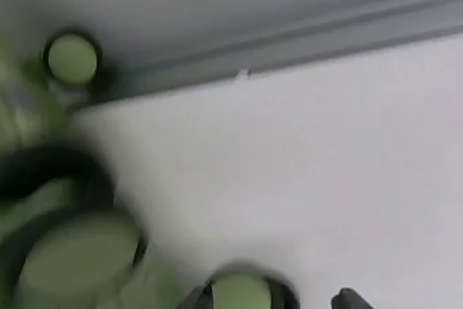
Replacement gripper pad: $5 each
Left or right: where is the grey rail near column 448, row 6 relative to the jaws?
Right.
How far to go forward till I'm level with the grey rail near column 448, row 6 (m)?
Approximately 0.308 meters.
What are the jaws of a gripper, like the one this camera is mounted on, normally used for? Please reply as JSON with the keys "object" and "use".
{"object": "gripper jaws", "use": "grasping and holding objects"}
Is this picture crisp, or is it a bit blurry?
It's quite blurry, with soft edges throughout.
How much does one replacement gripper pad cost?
One replacement gripper pad costs $5.
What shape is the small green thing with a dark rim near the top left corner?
Round, like a disc
